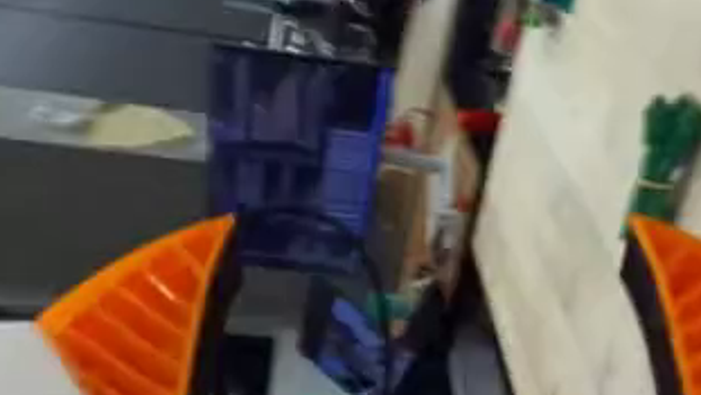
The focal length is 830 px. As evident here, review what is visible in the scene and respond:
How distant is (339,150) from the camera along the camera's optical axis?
4.269 feet

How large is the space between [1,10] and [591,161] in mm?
3472

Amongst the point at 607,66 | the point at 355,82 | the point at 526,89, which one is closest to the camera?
the point at 607,66

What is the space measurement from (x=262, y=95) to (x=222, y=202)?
21.7 cm

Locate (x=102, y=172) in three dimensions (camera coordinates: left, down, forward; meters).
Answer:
(0.657, -0.067, 2.253)

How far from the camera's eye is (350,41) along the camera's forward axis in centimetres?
217.5

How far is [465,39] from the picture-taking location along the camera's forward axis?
4.290 feet

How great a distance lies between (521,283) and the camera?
74.7cm

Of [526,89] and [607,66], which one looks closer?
[607,66]

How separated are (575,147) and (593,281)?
123 millimetres

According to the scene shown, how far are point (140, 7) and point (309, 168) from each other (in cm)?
259.5

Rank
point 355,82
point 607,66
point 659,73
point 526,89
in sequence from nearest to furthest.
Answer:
point 659,73
point 607,66
point 526,89
point 355,82

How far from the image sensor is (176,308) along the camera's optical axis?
14.0cm

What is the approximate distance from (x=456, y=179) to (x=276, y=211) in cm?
34.3

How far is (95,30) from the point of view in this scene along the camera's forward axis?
3440 millimetres

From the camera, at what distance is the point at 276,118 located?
4.245 ft

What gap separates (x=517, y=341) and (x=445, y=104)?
0.65 m

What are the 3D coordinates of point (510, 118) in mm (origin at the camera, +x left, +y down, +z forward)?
(-170, -84, 861)

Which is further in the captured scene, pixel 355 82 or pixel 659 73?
pixel 355 82

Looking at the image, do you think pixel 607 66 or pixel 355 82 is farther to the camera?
pixel 355 82

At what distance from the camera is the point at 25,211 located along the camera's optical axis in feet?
7.61

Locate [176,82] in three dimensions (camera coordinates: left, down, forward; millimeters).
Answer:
(636, -426, 3095)

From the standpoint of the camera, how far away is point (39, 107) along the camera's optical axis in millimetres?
2413
